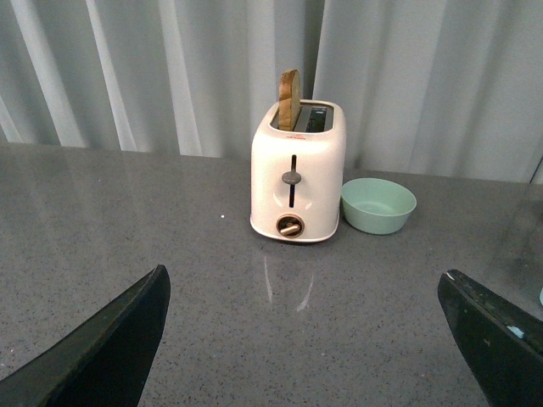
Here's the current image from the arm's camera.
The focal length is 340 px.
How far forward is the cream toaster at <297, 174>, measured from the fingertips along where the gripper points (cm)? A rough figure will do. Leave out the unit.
31
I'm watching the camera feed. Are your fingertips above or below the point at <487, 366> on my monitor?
above
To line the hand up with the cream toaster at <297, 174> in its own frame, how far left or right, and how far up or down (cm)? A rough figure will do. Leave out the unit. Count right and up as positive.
2, -11
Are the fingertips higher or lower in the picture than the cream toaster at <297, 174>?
lower
